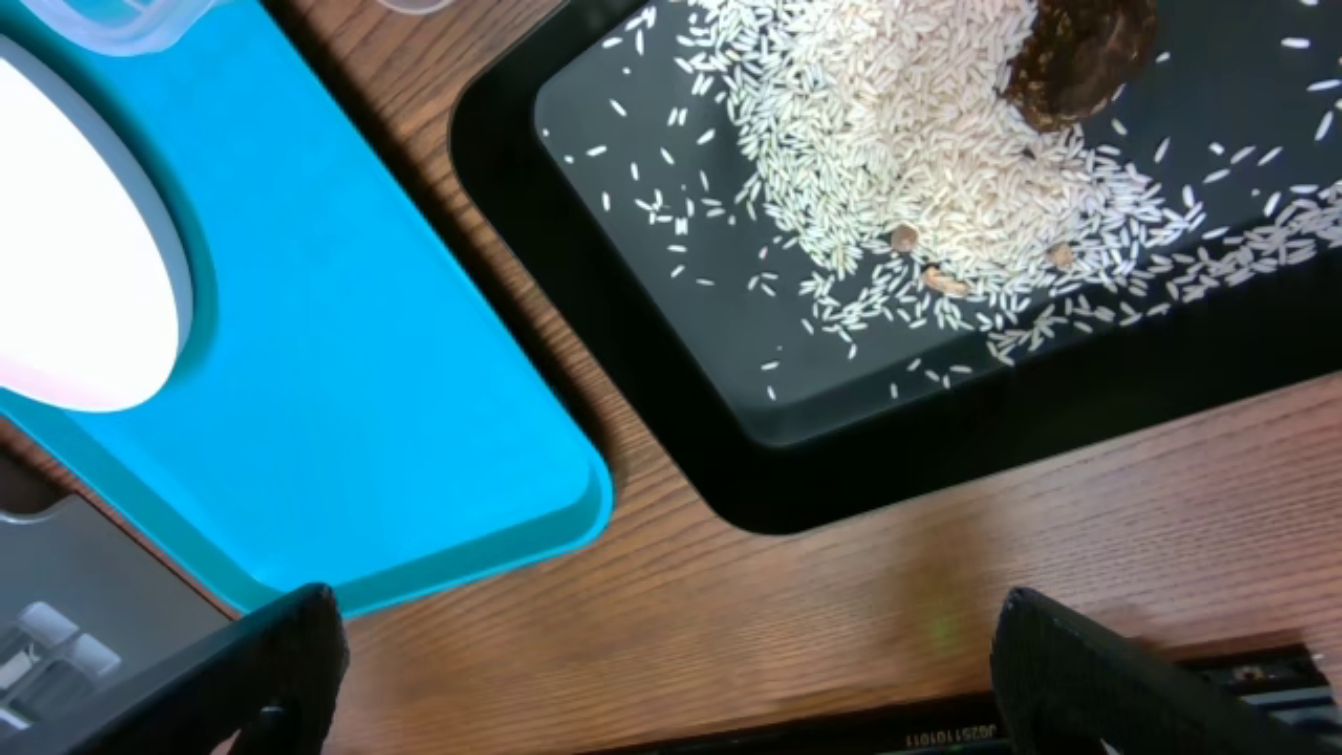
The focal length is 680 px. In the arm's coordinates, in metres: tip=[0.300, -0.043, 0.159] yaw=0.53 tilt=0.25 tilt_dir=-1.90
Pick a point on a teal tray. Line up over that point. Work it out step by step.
Teal tray: at (357, 454)
Going straight down, the gripper lands at: (761, 211)
Offset right in the image ≈ -0.190 m
Offset up in the image ≈ -0.142 m
Image right, in the arm's axes = (cos(yaw), sin(yaw)) = (cos(0.53), sin(0.53)) = (0.863, 0.506)
Image up, in the arm's axes = (-sin(yaw), cos(yaw)) = (-0.506, 0.863)
Move = offset right * image right + offset up * image up = -0.190 * (0.863, 0.506) + (-0.142) * (-0.506, 0.863) = (-0.092, -0.219) m
Goal = tip + move = (0.300, -0.043) + (-0.092, -0.219) = (0.208, -0.262) m
Length of the move = sqrt((-0.092)^2 + (-0.219)^2) = 0.238 m
Lined up already (within 0.02 m)? 0.238 >= 0.02, so no
